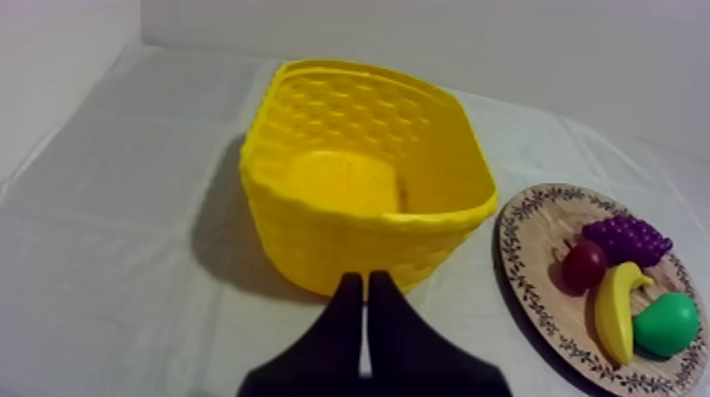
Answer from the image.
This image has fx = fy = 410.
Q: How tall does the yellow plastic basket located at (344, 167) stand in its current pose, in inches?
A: It's 4.4 inches tall.
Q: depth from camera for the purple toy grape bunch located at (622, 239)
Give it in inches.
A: The depth is 16.0 inches.
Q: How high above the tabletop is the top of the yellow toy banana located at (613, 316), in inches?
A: Its top is 1.5 inches up.
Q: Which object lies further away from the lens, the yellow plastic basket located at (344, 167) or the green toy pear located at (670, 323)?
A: The yellow plastic basket is deeper.
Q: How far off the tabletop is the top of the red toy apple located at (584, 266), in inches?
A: Its top is 1.8 inches up.
